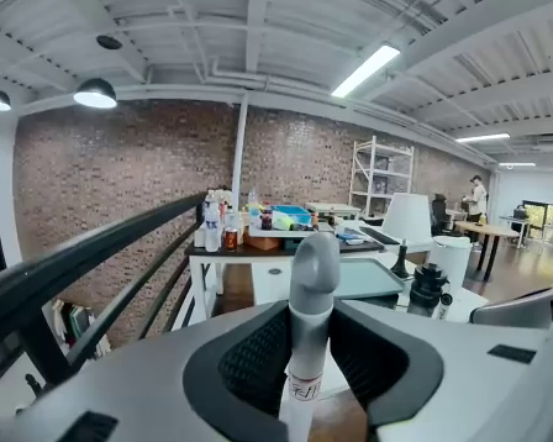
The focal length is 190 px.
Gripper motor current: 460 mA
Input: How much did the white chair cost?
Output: Can't tell from a photo.
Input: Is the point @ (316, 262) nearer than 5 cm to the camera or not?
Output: Nope
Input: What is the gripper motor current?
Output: The gripper motor current is 460 mA.
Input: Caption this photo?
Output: A wide-angle view from a gripper shows a cluttered table in a brick-walled workspace.
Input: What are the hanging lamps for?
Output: Lighting the room.
